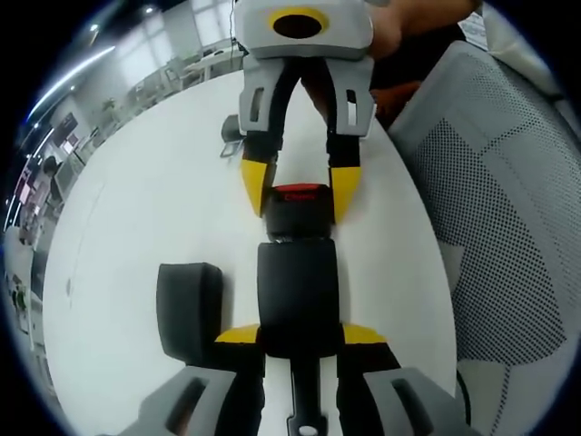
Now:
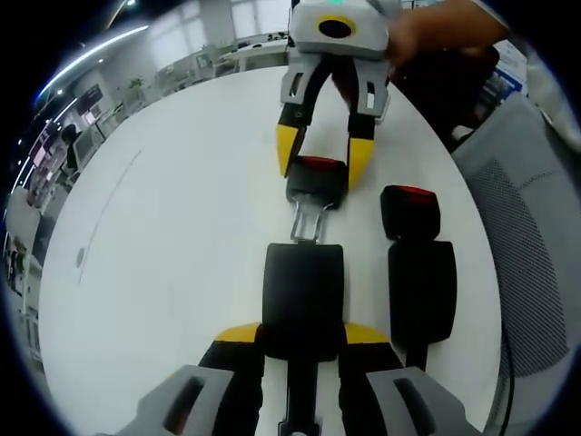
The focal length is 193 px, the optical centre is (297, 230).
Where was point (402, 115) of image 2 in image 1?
hidden
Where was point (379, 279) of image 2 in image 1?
hidden
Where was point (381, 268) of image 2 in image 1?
hidden
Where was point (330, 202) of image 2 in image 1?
moved
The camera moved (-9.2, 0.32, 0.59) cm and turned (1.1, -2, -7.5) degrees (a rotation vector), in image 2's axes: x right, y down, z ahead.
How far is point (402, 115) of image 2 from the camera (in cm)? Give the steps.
In image 1: hidden, so can't triangulate
Estimated depth ≈ 25.4 cm
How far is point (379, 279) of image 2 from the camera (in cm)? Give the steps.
In image 1: hidden, so can't triangulate
Estimated depth ≈ 13.6 cm
